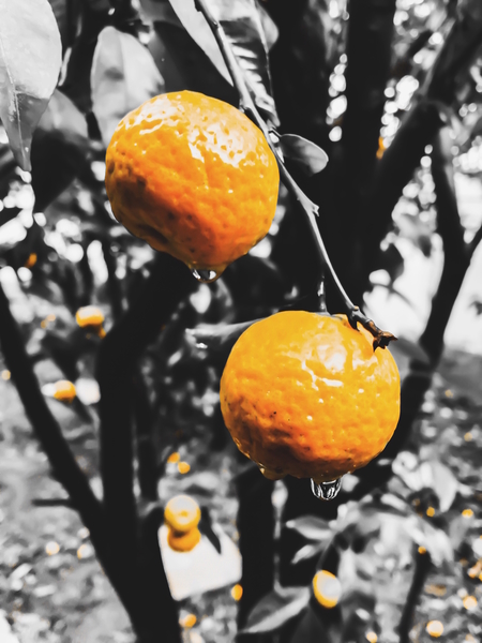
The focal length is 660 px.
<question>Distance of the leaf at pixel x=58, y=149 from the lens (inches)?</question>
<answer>11.2</answer>
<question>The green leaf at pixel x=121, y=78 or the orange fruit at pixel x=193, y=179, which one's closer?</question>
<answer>orange fruit</answer>
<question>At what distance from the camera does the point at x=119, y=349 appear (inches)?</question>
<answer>20.9</answer>
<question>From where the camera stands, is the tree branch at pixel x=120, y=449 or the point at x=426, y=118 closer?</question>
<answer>point at x=426, y=118</answer>
